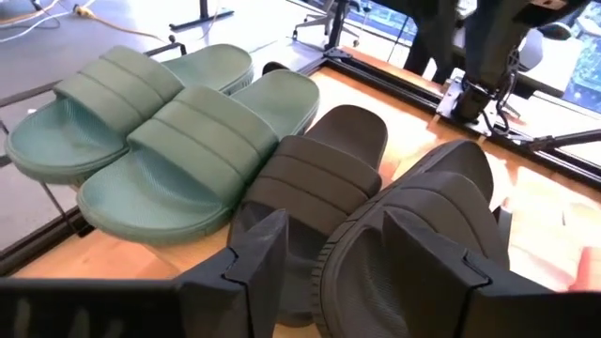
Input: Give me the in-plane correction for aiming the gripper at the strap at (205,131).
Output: left by 0.080 metres, then up by 0.009 metres
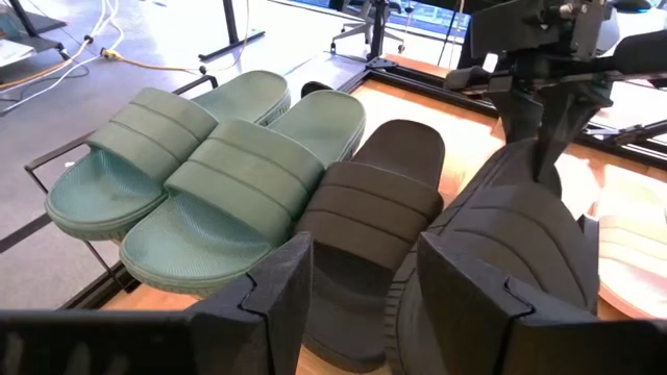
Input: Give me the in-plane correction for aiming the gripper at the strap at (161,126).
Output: left by 0.134 metres, then up by 0.018 metres
